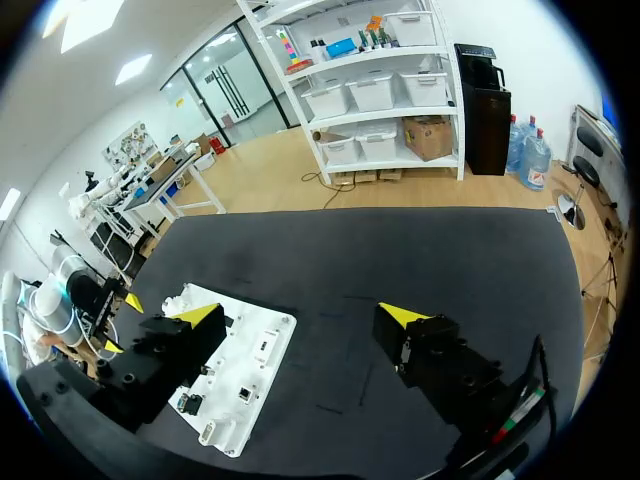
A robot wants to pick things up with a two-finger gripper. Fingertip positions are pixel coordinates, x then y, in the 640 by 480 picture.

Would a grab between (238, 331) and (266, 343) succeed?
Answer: No

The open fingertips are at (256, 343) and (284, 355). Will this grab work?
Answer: Yes

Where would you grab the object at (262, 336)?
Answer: [[254, 341], [287, 353]]

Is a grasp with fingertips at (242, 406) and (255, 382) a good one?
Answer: Yes

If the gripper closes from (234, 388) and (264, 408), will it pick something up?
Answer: Yes

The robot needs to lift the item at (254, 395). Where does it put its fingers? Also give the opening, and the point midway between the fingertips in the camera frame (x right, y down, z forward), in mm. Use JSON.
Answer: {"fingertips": [[243, 409], [255, 381]], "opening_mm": 48, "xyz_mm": [-80, 220, 218]}

